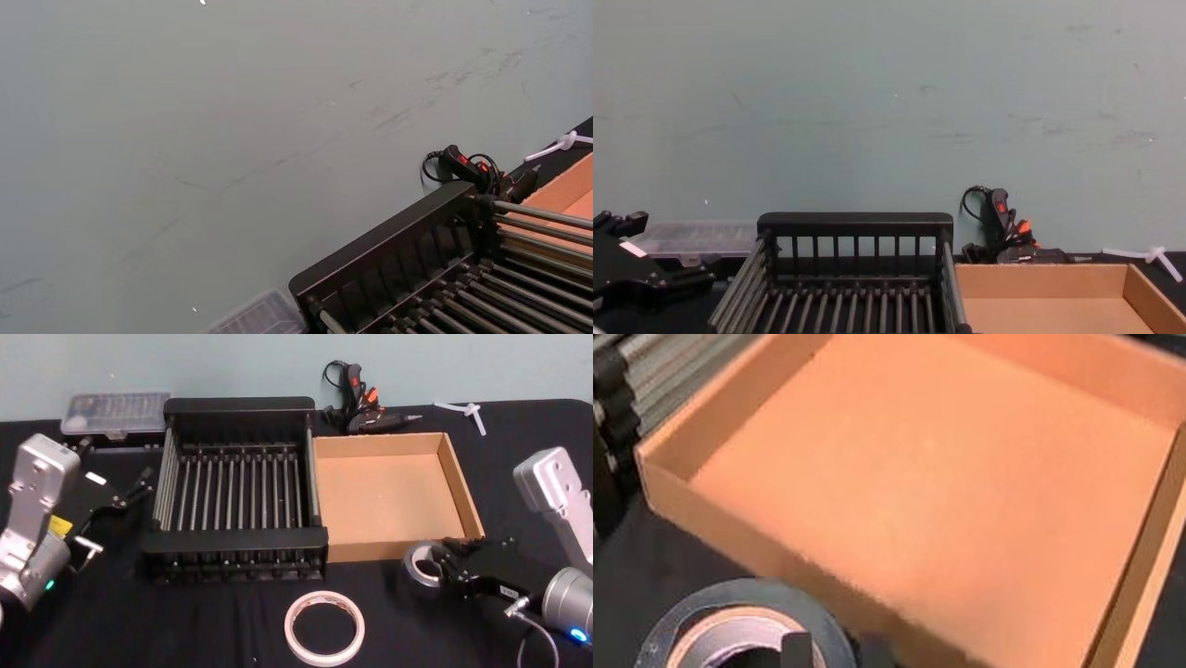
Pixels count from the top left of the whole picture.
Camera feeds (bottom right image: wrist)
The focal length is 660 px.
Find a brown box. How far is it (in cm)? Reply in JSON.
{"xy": [943, 428], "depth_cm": 33.9}
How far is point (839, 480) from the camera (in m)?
0.314
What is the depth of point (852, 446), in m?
0.328
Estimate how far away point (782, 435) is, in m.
0.332
